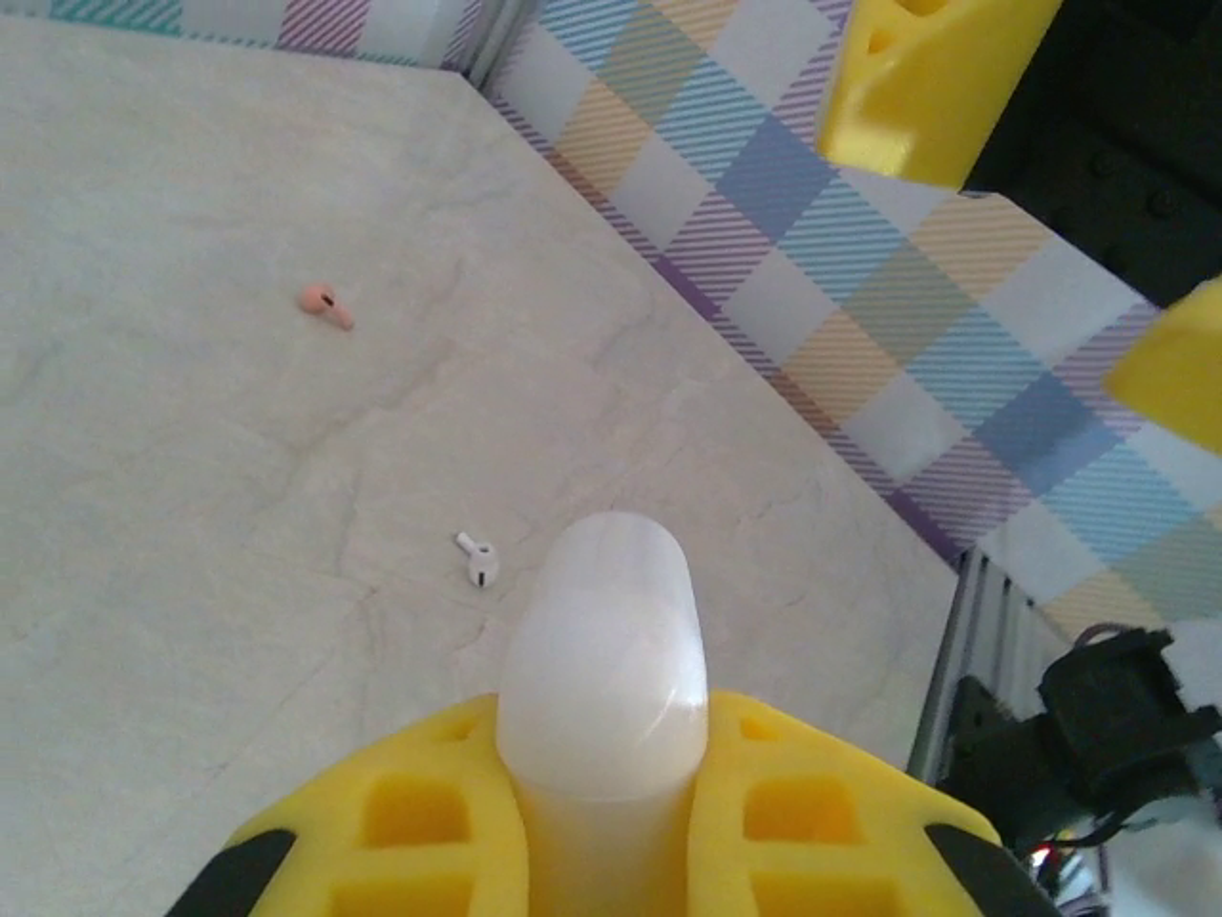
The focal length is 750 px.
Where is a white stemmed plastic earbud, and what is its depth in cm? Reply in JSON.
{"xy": [482, 554], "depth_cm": 37.8}
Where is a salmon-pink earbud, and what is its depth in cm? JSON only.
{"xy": [316, 300], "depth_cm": 42.4}
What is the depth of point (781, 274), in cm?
75.7
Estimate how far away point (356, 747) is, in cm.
29.0
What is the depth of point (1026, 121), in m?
0.171
